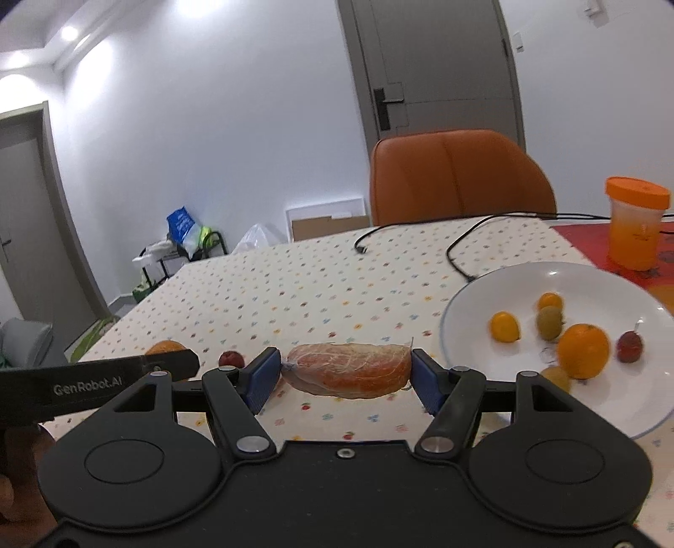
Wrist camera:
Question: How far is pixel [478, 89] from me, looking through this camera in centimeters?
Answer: 132

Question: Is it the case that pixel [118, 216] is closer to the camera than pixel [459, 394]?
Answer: no

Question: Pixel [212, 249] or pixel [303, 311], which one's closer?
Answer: pixel [303, 311]

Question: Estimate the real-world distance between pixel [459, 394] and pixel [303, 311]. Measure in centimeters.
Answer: 28

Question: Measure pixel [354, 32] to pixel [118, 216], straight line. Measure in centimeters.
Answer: 205

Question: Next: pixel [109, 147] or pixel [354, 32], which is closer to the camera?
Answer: pixel [354, 32]

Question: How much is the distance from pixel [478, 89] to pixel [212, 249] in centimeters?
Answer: 180

